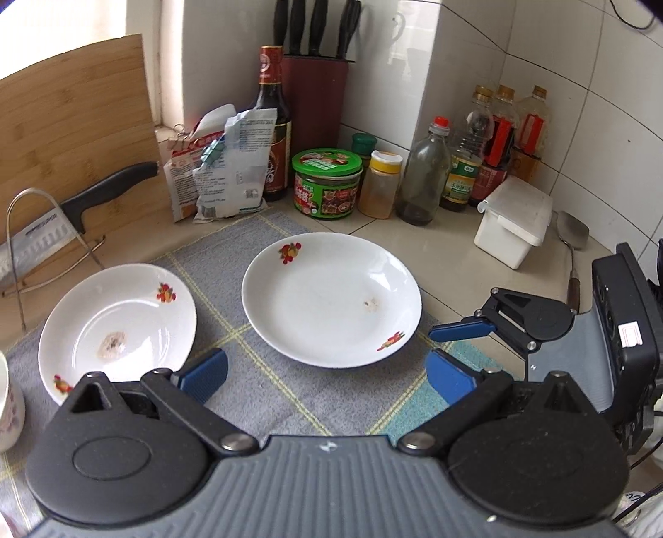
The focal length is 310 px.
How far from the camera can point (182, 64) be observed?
0.330 metres

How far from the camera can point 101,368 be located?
0.740ft

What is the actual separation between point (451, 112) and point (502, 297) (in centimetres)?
37.6

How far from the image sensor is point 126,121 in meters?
0.277

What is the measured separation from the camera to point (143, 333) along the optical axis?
0.263 m

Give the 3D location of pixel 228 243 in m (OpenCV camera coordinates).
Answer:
(-0.131, -0.045, 0.386)

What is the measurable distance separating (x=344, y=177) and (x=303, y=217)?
0.289 feet

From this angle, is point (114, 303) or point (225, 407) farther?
point (114, 303)

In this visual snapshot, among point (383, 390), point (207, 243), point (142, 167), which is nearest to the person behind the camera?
point (383, 390)

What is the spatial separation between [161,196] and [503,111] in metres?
0.573

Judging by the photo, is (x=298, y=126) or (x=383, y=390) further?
(x=298, y=126)

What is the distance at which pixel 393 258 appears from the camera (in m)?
0.346

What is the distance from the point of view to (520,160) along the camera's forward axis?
56.2cm

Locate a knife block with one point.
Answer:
[314,95]

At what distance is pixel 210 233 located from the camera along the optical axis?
1.320ft

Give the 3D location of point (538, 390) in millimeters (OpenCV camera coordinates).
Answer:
(65, 35, 74)

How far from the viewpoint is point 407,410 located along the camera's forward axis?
24.9 centimetres

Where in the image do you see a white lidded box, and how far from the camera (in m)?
(514, 223), 0.380 m

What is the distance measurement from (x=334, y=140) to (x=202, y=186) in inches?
9.55
